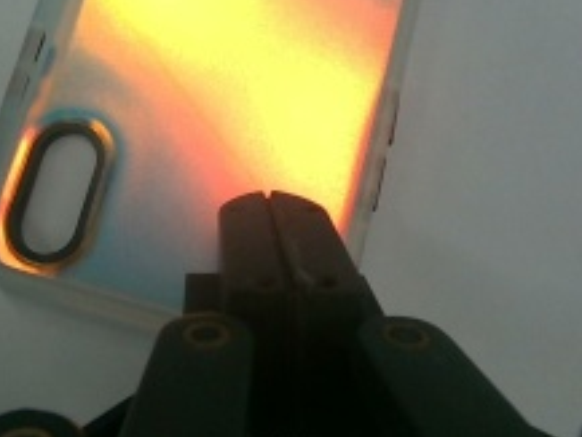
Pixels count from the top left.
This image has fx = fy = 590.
- Quick one: depth of point (384, 135)?
- 4.7 inches
- In three-dimensional space, how far apart are point (548, 140) and point (473, 111)?
- 0.6 inches
- Find the depth of point (473, 111).
- 4.8 inches
- Depth reading at point (473, 38)?
- 4.9 inches
- Measure the straight-line distance from point (79, 89) to point (384, 135).
- 2.5 inches
- distance from camera to point (4, 323)?
- 4.4 inches
- Does point (468, 293) fall at a range of less than 9 inches from the camera? Return a boolean.
- true
